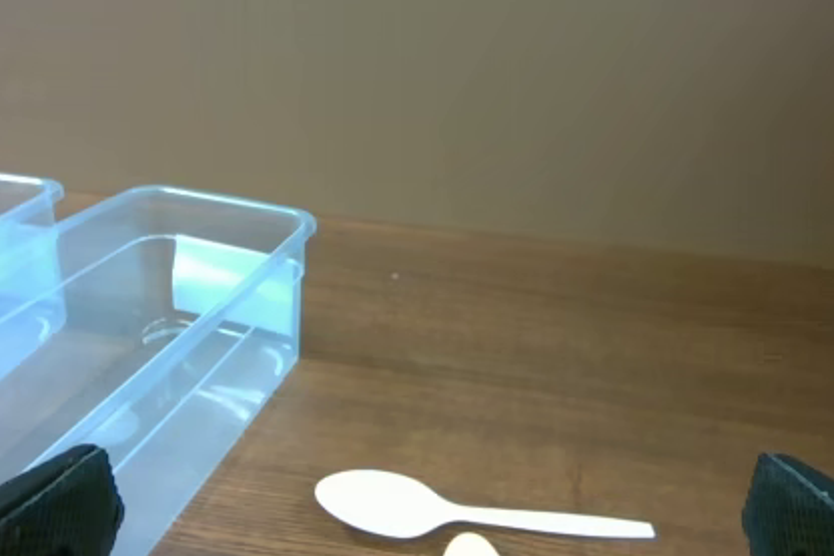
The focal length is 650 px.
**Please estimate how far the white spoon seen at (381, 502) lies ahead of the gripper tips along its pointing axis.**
Roughly 6.3 inches.

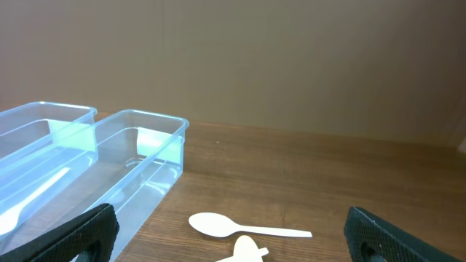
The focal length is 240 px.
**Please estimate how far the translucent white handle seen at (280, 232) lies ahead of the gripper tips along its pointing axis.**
Roughly 6.4 inches.

